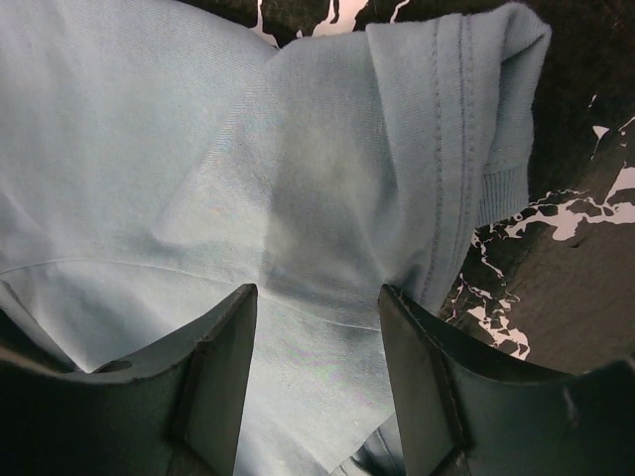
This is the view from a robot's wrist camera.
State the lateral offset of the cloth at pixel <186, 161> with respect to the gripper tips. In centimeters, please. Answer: 5.0 centimeters to the left
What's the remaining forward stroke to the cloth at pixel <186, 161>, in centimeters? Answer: 3.7 centimeters
